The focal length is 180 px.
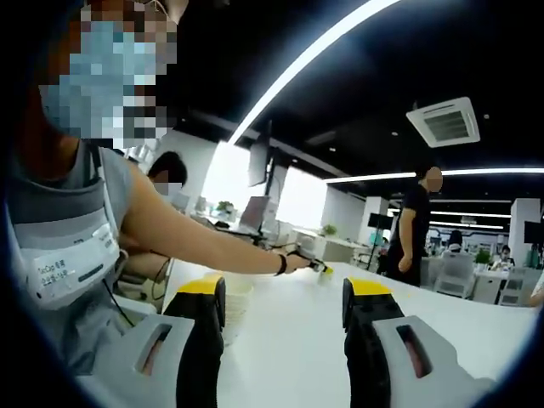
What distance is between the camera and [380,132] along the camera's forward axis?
284.1 cm

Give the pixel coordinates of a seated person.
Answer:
(77, 229)

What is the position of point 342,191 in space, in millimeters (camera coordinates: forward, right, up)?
(6591, 2366, 299)

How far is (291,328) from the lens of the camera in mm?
336

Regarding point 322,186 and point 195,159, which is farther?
point 322,186

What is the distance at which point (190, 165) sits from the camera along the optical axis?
15.136 feet

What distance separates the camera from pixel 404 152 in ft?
10.124

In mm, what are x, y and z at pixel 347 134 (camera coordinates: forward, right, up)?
(3350, 1377, 1327)

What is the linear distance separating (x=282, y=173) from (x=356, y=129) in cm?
308.6

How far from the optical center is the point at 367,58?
1462 mm

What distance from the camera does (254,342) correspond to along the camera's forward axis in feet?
0.840

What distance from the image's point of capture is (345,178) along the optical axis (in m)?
5.198

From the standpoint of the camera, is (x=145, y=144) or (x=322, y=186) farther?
(x=322, y=186)

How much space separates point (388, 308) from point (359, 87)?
2.775 metres

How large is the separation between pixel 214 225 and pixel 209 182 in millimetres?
4250

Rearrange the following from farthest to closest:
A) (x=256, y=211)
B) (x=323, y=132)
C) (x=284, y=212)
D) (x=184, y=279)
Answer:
(x=284, y=212)
(x=323, y=132)
(x=256, y=211)
(x=184, y=279)

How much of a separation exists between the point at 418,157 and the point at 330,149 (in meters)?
2.159

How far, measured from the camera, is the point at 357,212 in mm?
6819
